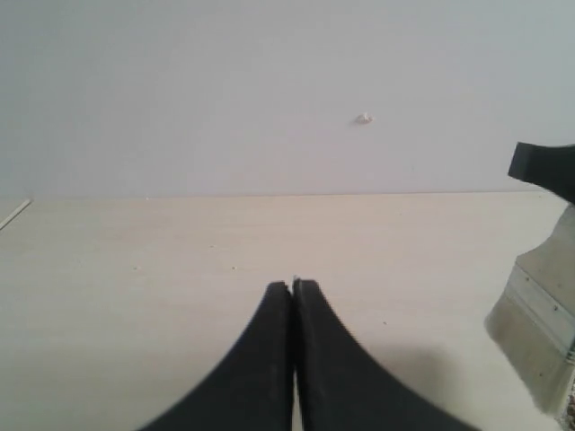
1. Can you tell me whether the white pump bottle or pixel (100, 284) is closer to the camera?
not in the image
2. How far does the camera sit from pixel (539, 18) (inches)? Just the number.
22.9
3. Which would the camera see as farther away: the small white bump or pixel (242, 314)?
small white bump
